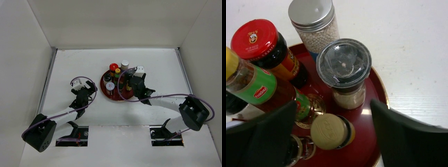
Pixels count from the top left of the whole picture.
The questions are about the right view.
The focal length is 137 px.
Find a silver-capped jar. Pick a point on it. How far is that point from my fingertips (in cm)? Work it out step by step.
Where the fingertips would meet: at (333, 102), depth ~ 14.9 cm
Silver-capped jar: at (311, 14), depth ~ 16.3 cm
Ahead = object depth - fingertip depth = 16.3 - 14.9 = 1.4 cm
Right of the fingertips ~ -2.6 cm
Down from the fingertips ~ -10.4 cm
Total distance = sqrt(ahead**2 + right**2 + down**2) = sqrt(1.4**2 + (-2.6)**2 + (-10.4)**2) = 10.8 cm
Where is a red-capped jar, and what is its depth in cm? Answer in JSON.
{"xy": [254, 39], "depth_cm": 18.1}
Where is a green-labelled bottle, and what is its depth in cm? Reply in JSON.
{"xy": [257, 88], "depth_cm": 13.8}
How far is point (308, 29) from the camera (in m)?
0.17
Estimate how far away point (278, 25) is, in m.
0.38
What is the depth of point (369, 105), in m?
0.26
